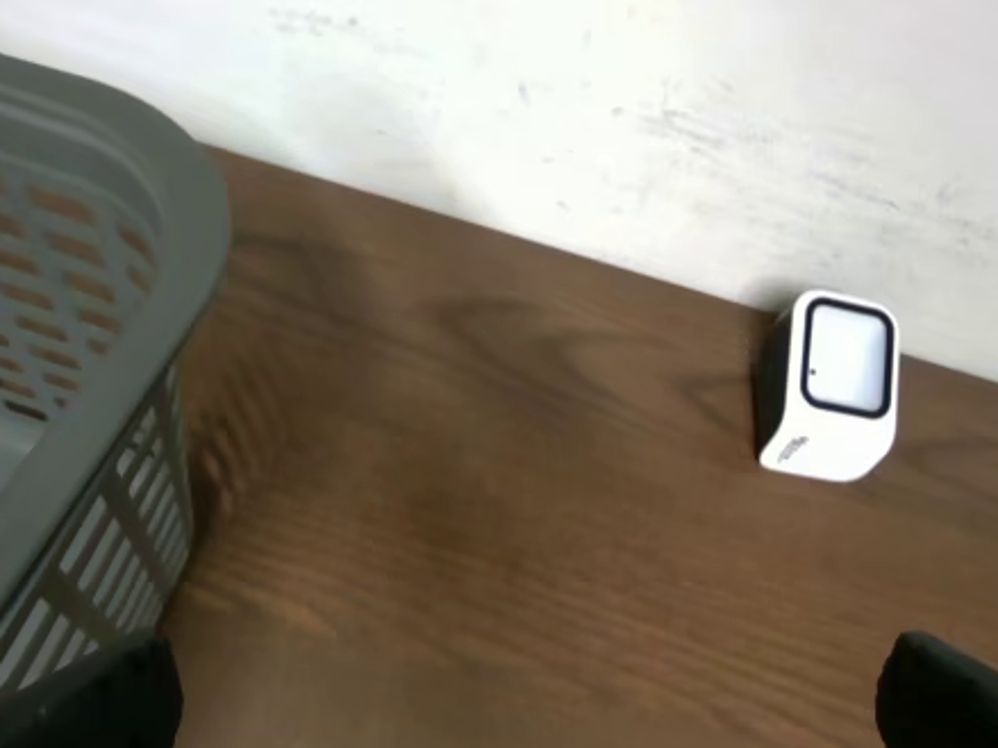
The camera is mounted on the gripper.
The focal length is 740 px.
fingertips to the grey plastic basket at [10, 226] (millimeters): 355
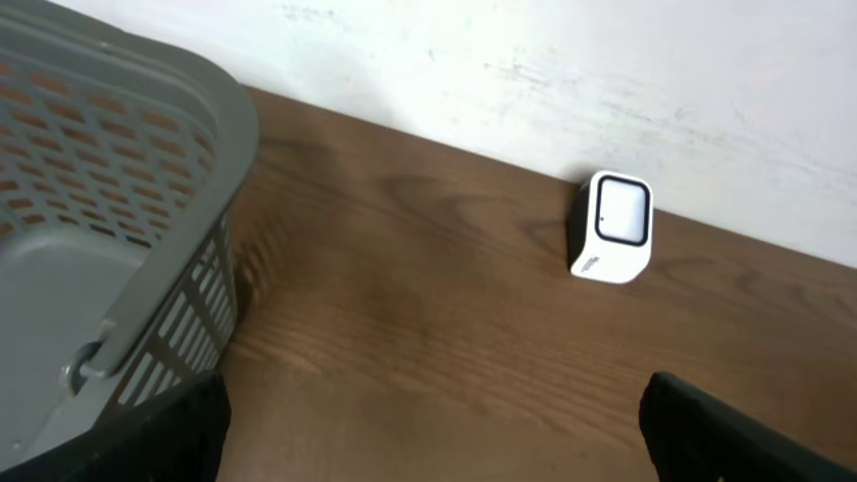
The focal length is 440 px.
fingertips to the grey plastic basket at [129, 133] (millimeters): 358
